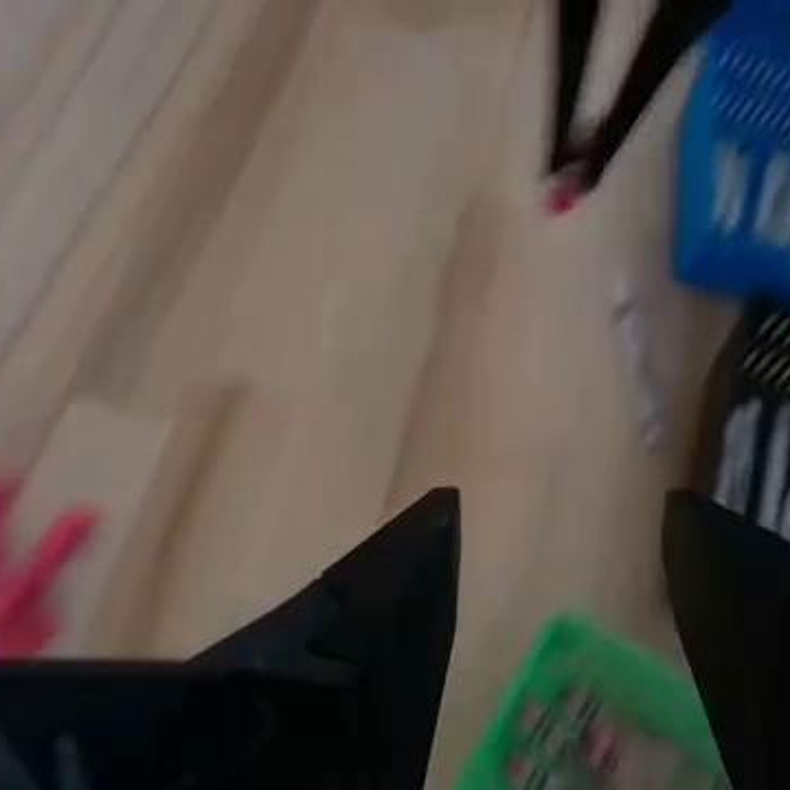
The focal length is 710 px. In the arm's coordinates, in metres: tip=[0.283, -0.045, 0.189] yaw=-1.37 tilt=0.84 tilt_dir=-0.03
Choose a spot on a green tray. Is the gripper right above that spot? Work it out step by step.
Green tray: pixel (646, 692)
Spot straight below the gripper: (407, 663)
Error right in the image ≈ 0.084 m
Error up in the image ≈ -0.011 m
Image right, in the arm's axes = (cos(yaw), sin(yaw)) = (cos(-1.37), sin(-1.37)) = (0.199, -0.980)
Image up, in the arm's axes = (-sin(yaw), cos(yaw)) = (0.980, 0.199)
Move = error right × image right + error up × image up = 0.084 × (0.199, -0.980) + (-0.011) × (0.980, 0.199) = (0.006, -0.085) m
New position = tip + move = (0.283, -0.045) + (0.006, -0.085) = (0.289, -0.130) m
Distance to move = √(0.006² + (-0.085)²) = 0.085 m
Lined up (within 0.02 m)? 0.085 ≥ 0.02, so no
